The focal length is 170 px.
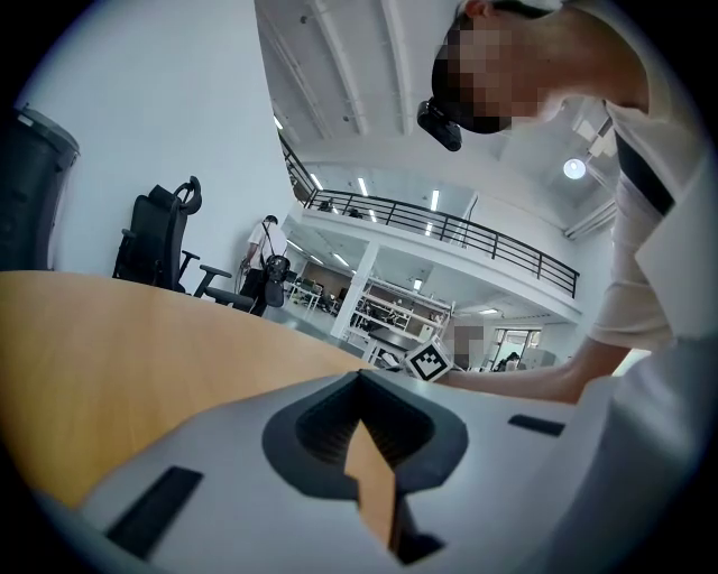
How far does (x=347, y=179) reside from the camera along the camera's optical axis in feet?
21.165

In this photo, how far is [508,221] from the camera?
3.639m

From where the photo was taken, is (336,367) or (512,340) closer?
(336,367)

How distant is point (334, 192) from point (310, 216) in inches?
44.22

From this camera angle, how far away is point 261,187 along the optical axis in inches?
75.29

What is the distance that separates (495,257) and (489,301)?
1735 millimetres

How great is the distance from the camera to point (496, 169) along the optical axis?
11.456 ft

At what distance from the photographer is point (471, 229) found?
388.4cm

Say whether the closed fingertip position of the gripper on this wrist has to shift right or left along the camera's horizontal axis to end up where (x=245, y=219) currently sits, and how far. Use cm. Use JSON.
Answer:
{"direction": "left", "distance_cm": 150.4}

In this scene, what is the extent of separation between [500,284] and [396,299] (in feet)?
11.421

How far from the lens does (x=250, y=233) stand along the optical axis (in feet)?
6.820

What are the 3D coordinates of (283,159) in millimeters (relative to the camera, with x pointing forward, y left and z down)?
(1972, 1083, -1824)

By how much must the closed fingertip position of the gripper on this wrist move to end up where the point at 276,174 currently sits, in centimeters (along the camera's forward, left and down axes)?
(190.0, 117.8, -165.5)

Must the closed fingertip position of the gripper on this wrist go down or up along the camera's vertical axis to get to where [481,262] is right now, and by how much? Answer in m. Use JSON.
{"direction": "up", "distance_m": 0.565}

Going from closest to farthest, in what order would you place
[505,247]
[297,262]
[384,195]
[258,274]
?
[258,274]
[505,247]
[384,195]
[297,262]

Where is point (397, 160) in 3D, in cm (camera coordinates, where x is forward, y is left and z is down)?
(436.4, -118.0, -381.5)

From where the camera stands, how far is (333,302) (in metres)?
7.911

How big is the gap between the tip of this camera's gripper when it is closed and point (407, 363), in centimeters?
22.8

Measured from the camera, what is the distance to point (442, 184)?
4521mm

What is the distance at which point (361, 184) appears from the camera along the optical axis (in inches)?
250.75

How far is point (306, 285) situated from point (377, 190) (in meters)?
5.208

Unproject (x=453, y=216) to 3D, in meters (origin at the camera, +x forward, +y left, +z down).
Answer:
(3.679, -2.343, -1.719)

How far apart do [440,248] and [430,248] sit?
0.223 metres

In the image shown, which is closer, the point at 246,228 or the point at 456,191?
the point at 246,228

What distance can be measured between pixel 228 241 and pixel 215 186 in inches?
27.26

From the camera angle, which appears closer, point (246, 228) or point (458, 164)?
point (246, 228)

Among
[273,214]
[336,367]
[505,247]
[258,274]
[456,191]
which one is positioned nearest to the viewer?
[336,367]
